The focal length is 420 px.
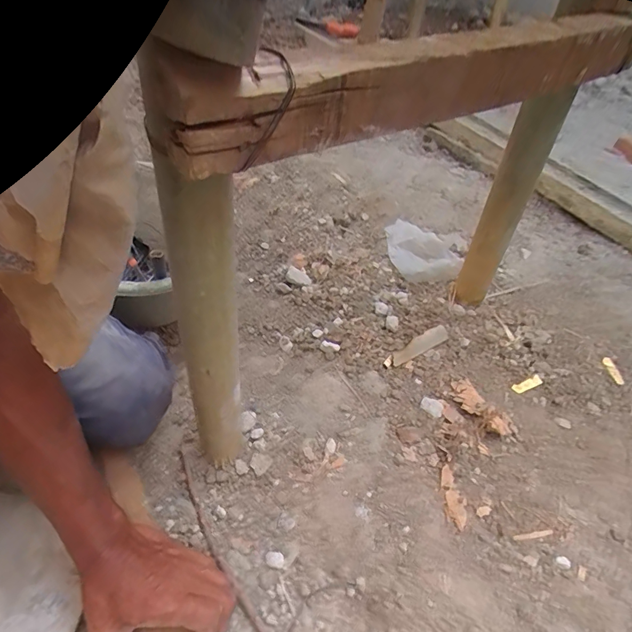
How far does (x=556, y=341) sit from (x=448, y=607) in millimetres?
493

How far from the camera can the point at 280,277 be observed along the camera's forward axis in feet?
2.607

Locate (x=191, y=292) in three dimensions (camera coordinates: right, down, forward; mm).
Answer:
(-110, -20, 365)

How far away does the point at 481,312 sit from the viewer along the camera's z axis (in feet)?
2.611

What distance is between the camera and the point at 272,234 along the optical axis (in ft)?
2.917

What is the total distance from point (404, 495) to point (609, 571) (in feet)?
0.842

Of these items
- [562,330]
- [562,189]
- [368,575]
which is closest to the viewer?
[368,575]

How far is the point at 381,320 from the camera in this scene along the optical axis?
757 millimetres

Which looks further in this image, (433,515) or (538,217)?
(538,217)

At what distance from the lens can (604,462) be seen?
2.043 ft

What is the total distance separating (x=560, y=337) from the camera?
0.767 meters

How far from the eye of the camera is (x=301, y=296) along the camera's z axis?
0.757 meters

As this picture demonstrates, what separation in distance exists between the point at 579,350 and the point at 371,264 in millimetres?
398

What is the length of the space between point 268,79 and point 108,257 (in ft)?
0.465

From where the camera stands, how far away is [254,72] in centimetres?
25.4

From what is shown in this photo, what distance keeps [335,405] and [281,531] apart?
0.197 metres

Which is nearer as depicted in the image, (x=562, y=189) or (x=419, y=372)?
(x=419, y=372)

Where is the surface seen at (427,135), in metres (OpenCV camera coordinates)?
(0.315, -0.512, 1.262)

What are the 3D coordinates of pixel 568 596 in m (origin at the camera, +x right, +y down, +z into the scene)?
(0.294, 0.329, 0.491)

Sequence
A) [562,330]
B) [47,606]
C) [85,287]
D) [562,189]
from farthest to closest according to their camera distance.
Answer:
[562,189]
[562,330]
[47,606]
[85,287]

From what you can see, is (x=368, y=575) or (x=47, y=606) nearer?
(x=47, y=606)

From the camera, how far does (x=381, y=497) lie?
0.540 meters

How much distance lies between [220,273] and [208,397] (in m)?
0.166
